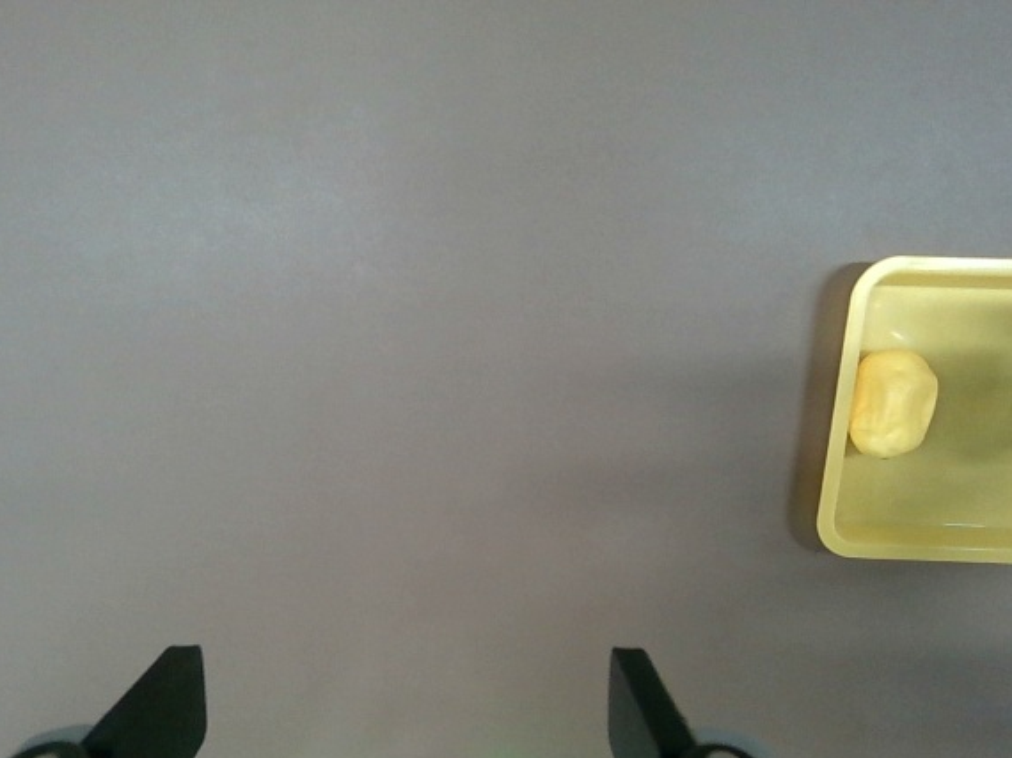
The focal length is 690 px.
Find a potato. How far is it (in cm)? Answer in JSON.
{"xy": [897, 386], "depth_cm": 54.8}
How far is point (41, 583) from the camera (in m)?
0.672
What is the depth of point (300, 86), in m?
0.561
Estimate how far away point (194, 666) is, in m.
0.147
